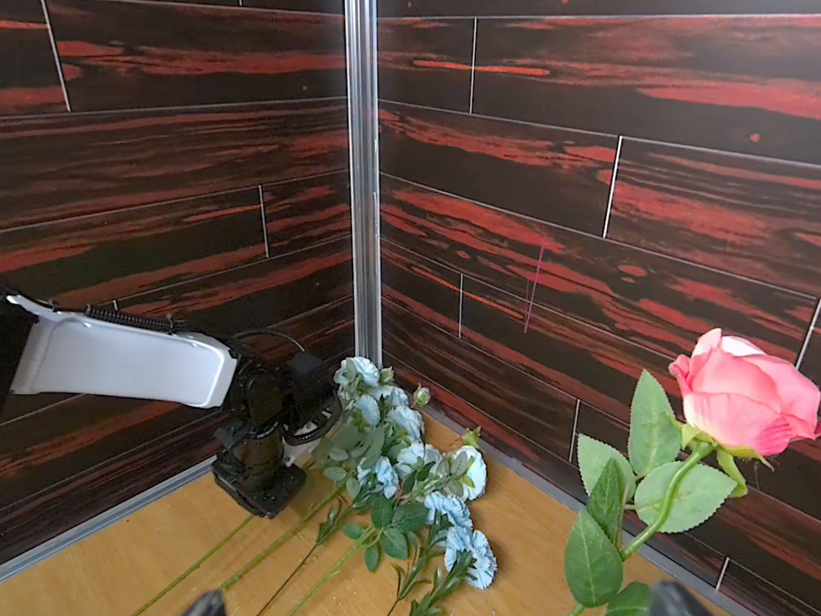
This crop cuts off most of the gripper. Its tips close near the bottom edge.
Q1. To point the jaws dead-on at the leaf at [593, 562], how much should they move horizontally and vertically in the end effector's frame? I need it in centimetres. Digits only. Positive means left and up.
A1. (-9.5, -17.0)

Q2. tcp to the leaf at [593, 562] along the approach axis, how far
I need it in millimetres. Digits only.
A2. 153

